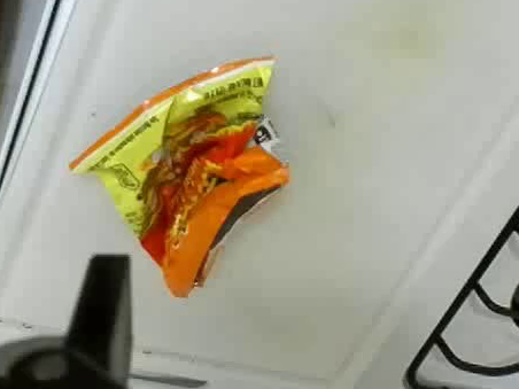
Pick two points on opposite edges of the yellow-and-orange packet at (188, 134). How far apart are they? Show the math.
True size ≈ 7.4 cm
Endpoints: (157, 95), (247, 208)
Size in pixels = sqrt((247 - 157)^2 + (208 - 95)^2) = 144 px
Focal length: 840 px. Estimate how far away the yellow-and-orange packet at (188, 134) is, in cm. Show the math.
Depth = focal length * true size / size in pixels = 840 * 7.4 / 144 = 43.2 cm
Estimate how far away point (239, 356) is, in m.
0.59
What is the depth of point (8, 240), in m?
0.50
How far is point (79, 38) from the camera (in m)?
0.43
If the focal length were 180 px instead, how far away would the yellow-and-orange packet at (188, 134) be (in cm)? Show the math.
Depth = focal length * true size / size in pixels = 180 * 7.4 / 144 = 9.2 cm
